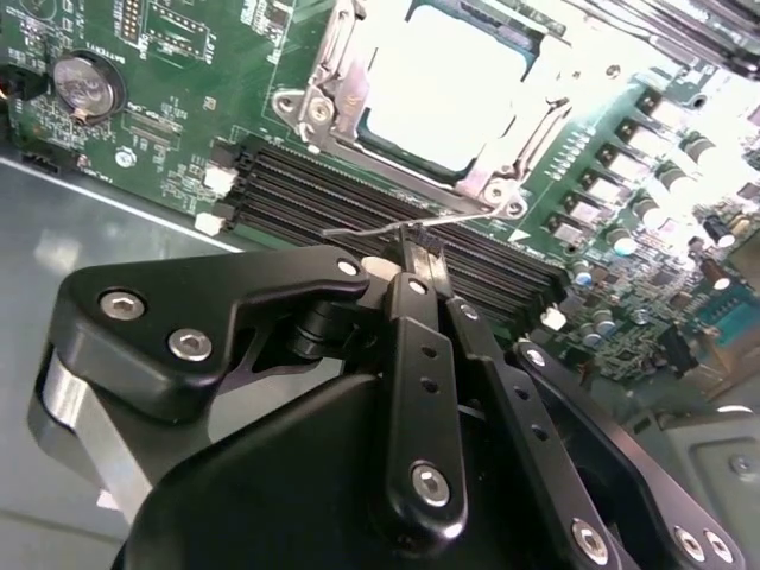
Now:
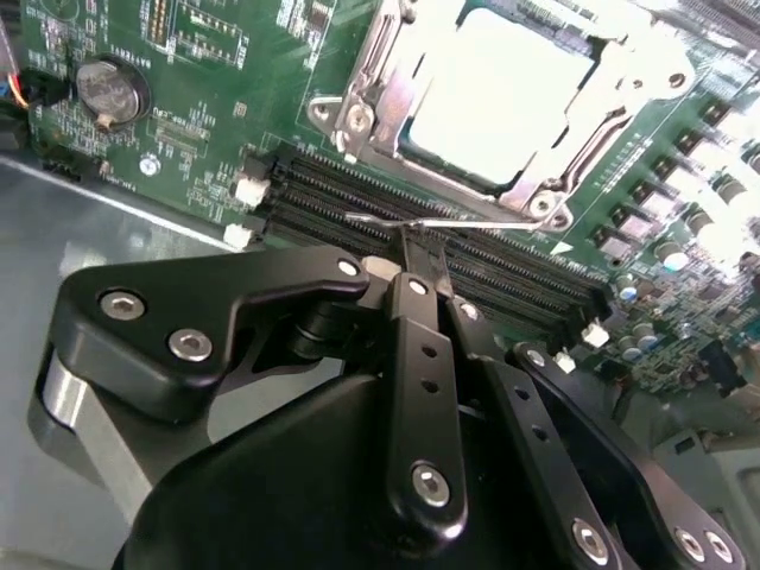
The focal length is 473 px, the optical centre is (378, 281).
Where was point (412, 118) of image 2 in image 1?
[369, 108]
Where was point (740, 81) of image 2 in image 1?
[670, 73]
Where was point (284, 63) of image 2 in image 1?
[249, 59]
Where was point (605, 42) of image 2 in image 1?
[543, 36]
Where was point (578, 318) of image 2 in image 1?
[538, 304]
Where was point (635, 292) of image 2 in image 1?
[590, 278]
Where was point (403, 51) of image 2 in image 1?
[358, 46]
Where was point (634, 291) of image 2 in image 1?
[589, 276]
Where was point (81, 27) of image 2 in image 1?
[58, 26]
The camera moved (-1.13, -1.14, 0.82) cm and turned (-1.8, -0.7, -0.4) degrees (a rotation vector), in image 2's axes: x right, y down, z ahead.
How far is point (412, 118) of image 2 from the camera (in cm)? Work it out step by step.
Same point in image 1: (369, 108)
Lens distortion: small
With the camera's turn undone = (369, 108) rotated by (1.8, 0.7, 0.4) degrees = (376, 91)
Disparity in x = 376 − 412 = -36 px
Pixels from centre = 376 − 378 = -2 px
Depth = (focal length × move right − pixels from centre × move ahead) ÷ disparity = (473 × (-1.13) − (-2) × 0.82) ÷ (-36) = (-534.49 − (-1.64)) ÷ (-36) = -532.85 ÷ (-36) = 14.8 cm
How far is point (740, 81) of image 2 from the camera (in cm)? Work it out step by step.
Same point in image 1: (670, 73)
Lens distortion: small
With the camera's turn undone = (670, 73) rotated by (1.8, 0.7, 0.4) degrees = (684, 55)
Disparity in x = 684 − 740 = -56 px
Pixels from centre = 684 − 378 = 306 px
Depth = (focal length × move right − pixels from centre × move ahead) ÷ disparity = (473 × (-1.13) − 306 × 0.82) ÷ (-56) = (-534.49 − 250.92) ÷ (-56) = -785.41 ÷ (-56) = 14.0 cm
